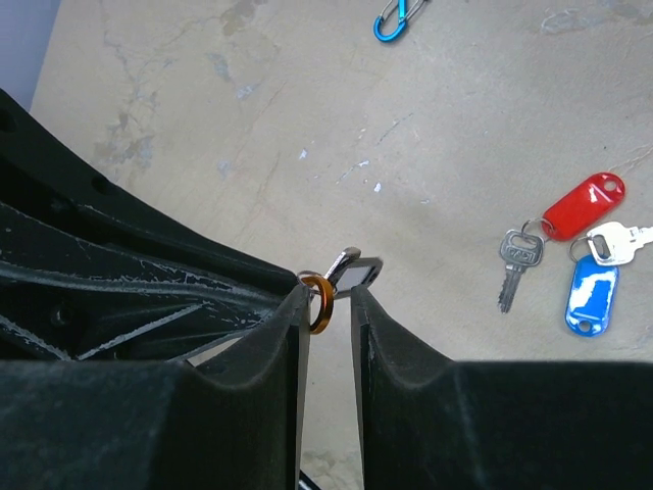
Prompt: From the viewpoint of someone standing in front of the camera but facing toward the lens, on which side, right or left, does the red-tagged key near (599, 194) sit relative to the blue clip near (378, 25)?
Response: Left

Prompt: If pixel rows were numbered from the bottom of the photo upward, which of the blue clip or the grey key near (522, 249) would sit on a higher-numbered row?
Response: The blue clip

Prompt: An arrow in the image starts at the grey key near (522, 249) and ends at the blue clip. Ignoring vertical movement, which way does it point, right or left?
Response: Left

